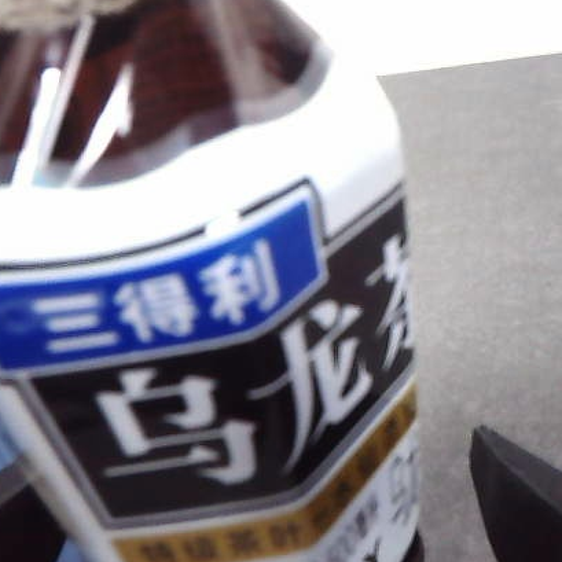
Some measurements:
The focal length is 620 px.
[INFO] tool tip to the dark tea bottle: 7.8 cm
